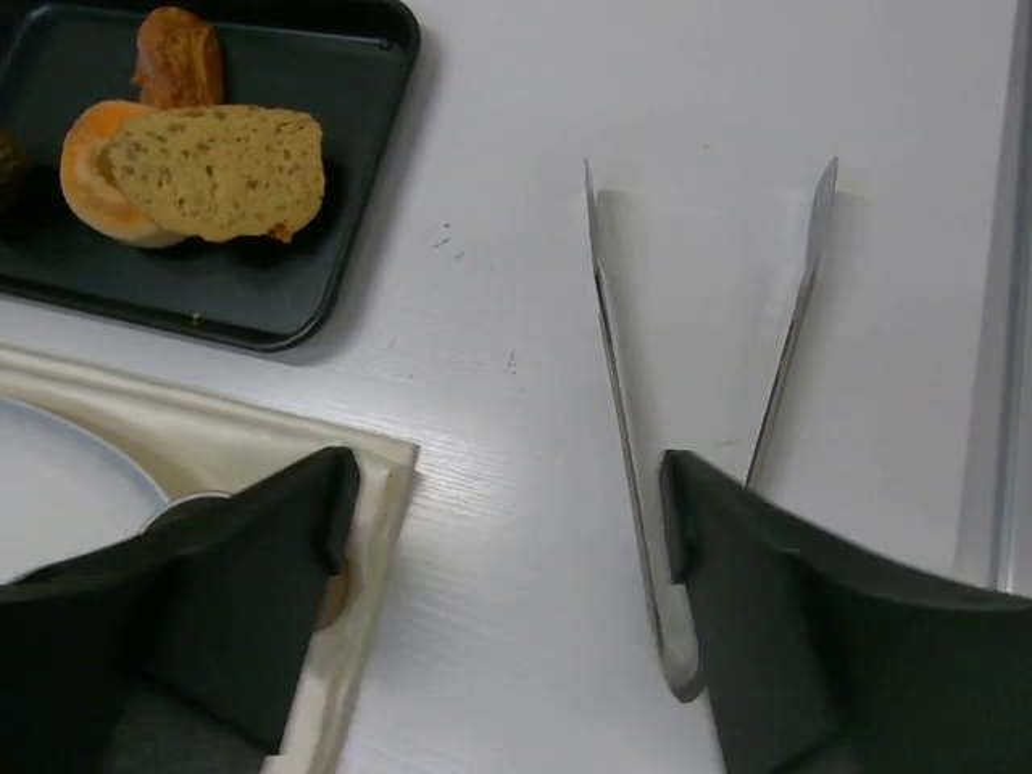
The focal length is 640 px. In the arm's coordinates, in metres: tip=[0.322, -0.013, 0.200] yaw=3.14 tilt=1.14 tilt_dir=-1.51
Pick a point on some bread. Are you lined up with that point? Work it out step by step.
Bread: pixel (223, 173)
Where the gripper would land if lowered vertically: (574, 513)
Error right in the picture ~ -0.189 m
Error up in the picture ~ 0.184 m
Picture right, in the arm's axes = (cos(yaw), sin(yaw)) = (cos(3.14), sin(3.14)) = (-1.000, 0.002)
Picture up, in the arm's axes = (-sin(yaw), cos(yaw)) = (-0.002, -1.000)
Move = error right * picture right + error up * picture up = -0.189 * (-1.000, 0.002) + 0.184 * (-0.002, -1.000) = (0.189, -0.184) m
Target = tip + move = (0.322, -0.013) + (0.189, -0.184) = (0.511, -0.197) m
Distance to move = sqrt(0.189**2 + (-0.184)**2) = 0.264 m
Lined up (within 0.02 m)? 0.264 >= 0.02, so no
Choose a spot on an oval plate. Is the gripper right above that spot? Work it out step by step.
Oval plate: pixel (76, 495)
Where the gripper would land if lowered vertically: (574, 513)
Error right in the picture ~ -0.282 m
Error up in the picture ~ 0.010 m
Picture right, in the arm's axes = (cos(yaw), sin(yaw)) = (cos(3.14), sin(3.14)) = (-1.000, 0.002)
Picture up, in the arm's axes = (-sin(yaw), cos(yaw)) = (-0.002, -1.000)
Move = error right * picture right + error up * picture up = -0.282 * (-1.000, 0.002) + 0.010 * (-0.002, -1.000) = (0.282, -0.011) m
Target = tip + move = (0.322, -0.013) + (0.282, -0.011) = (0.604, -0.024) m
Distance to move = sqrt(0.282**2 + (-0.011)**2) = 0.282 m
Lined up (within 0.02 m)? 0.282 >= 0.02, so no
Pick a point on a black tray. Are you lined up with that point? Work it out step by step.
Black tray: pixel (334, 60)
Where the gripper would land if lowered vertically: (574, 513)
Error right in the picture ~ -0.153 m
Error up in the picture ~ 0.294 m
Picture right, in the arm's axes = (cos(yaw), sin(yaw)) = (cos(3.14), sin(3.14)) = (-1.000, 0.002)
Picture up, in the arm's axes = (-sin(yaw), cos(yaw)) = (-0.002, -1.000)
Move = error right * picture right + error up * picture up = -0.153 * (-1.000, 0.002) + 0.294 * (-0.002, -1.000) = (0.152, -0.294) m
Target = tip + move = (0.322, -0.013) + (0.152, -0.294) = (0.474, -0.307) m
Distance to move = sqrt(0.152**2 + (-0.294)**2) = 0.331 m
Lined up (within 0.02 m)? 0.331 >= 0.02, so no
